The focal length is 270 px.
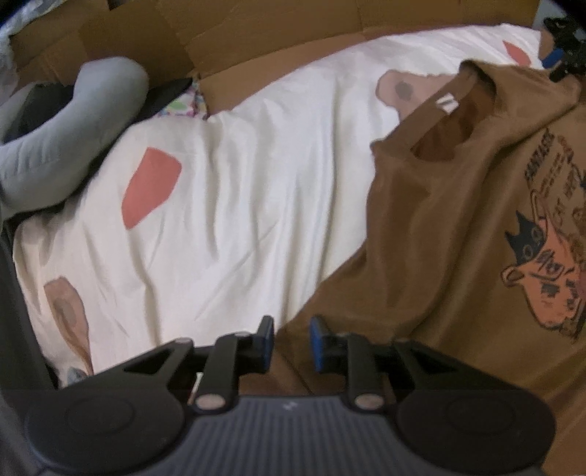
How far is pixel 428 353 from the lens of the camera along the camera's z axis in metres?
0.083

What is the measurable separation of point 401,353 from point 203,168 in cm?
21.8

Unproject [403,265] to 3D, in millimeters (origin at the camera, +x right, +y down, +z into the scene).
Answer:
(75, 6, 166)

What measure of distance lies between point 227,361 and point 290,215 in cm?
14.5

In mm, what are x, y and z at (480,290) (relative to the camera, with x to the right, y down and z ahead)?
(133, 24, 151)

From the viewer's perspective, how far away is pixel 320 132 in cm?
22.8

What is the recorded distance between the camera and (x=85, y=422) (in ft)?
0.133

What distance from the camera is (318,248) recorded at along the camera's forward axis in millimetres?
198

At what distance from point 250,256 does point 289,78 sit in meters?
0.235

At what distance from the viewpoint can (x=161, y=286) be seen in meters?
0.206

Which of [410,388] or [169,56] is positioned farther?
[169,56]

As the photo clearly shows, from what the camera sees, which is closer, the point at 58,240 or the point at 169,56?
the point at 58,240

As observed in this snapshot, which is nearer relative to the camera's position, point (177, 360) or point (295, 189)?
point (177, 360)

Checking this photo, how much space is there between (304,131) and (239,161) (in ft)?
0.221

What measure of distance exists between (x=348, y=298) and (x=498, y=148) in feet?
0.608

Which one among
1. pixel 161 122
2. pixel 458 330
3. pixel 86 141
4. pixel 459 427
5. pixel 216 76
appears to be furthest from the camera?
pixel 216 76

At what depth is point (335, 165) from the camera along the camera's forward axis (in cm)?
21.9

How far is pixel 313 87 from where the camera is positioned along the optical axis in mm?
255

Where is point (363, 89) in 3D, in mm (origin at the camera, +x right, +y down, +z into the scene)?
(80, -177, 239)

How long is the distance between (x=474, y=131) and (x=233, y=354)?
0.871ft

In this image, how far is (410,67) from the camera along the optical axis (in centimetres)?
23.8

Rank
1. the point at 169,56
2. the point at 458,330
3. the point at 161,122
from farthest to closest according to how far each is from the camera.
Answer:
1. the point at 169,56
2. the point at 161,122
3. the point at 458,330

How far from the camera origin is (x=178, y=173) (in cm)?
22.4
